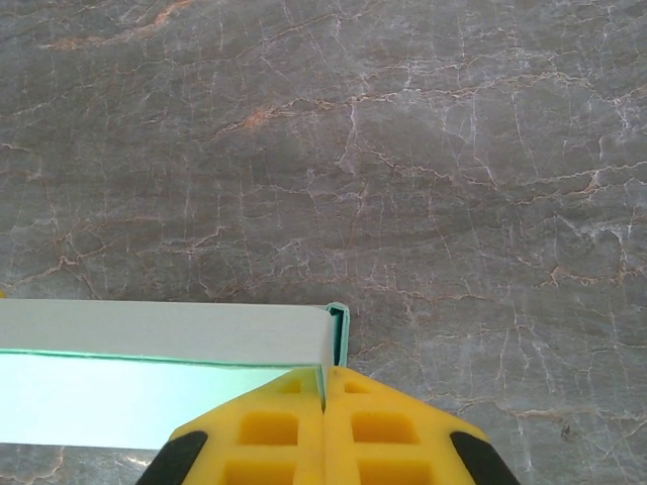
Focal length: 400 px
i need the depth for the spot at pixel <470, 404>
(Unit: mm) 196 mm.
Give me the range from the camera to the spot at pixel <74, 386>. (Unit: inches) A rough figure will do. 4 in.
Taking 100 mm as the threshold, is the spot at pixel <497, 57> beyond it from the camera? Yes.
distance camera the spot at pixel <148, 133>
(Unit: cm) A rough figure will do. 26 cm.
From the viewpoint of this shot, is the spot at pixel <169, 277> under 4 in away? No.
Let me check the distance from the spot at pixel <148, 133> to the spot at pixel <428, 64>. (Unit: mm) 185 mm.
